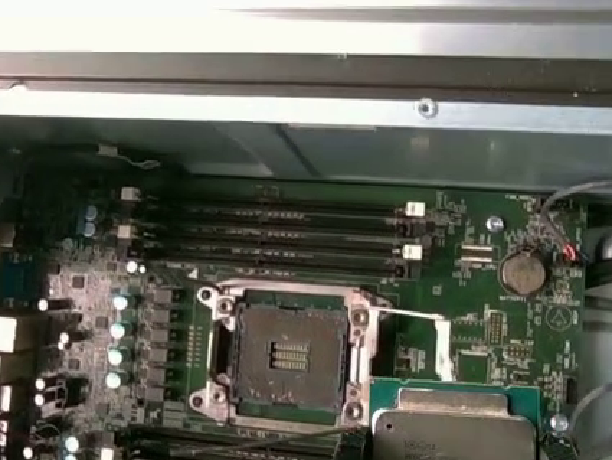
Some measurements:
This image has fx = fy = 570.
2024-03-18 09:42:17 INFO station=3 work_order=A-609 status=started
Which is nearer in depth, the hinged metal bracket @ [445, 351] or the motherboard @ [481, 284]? Should be the hinged metal bracket.
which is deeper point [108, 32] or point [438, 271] That would be point [108, 32].
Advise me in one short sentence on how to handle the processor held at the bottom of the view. Hold it by its edges and avoid touching the contacts on its underside.
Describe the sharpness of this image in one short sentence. The image is rather soft and low in resolution, so fine details and small markings are hard to read.
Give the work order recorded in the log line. A-609
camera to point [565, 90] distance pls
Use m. Looks like 0.136 m.
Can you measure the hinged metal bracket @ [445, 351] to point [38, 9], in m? Somewhere around 0.310 m.
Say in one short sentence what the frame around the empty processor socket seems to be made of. It seems to be made of silvery metal.
